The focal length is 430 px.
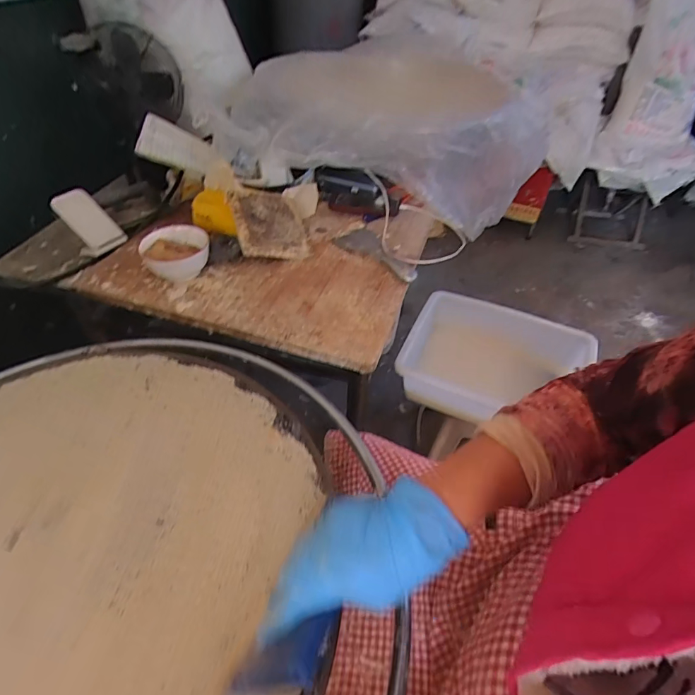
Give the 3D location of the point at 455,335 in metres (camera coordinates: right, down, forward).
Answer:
(0.240, -0.026, 0.948)

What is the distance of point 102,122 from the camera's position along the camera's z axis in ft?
3.14

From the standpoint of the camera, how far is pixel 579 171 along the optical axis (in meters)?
1.53

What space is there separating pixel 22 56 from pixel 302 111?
0.54 metres

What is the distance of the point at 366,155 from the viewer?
905mm

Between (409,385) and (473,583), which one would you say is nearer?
(473,583)

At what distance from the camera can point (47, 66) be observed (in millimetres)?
844

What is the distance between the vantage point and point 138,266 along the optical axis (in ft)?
2.66

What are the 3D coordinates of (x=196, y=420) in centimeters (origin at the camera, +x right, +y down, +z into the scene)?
(-19.2, 9.3, 54.6)

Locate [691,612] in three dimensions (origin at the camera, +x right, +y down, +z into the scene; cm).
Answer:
(12.1, 9.3, 15.1)

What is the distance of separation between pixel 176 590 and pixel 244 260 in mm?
581

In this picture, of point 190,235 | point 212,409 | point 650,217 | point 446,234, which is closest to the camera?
point 212,409

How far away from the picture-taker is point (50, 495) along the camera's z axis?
47.4 cm

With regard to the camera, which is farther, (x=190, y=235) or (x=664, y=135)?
(x=664, y=135)

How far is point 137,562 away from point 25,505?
0.15 meters

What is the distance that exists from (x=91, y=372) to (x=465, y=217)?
82.7 cm

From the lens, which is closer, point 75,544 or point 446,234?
point 75,544

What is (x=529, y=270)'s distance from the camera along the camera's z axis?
1.72 metres

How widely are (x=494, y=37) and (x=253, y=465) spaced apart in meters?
1.74

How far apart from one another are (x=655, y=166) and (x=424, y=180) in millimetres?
1074

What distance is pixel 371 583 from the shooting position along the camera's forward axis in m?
0.30

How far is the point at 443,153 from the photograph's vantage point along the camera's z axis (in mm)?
915

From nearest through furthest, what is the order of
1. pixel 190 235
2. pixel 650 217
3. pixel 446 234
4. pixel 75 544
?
pixel 75 544 → pixel 190 235 → pixel 446 234 → pixel 650 217
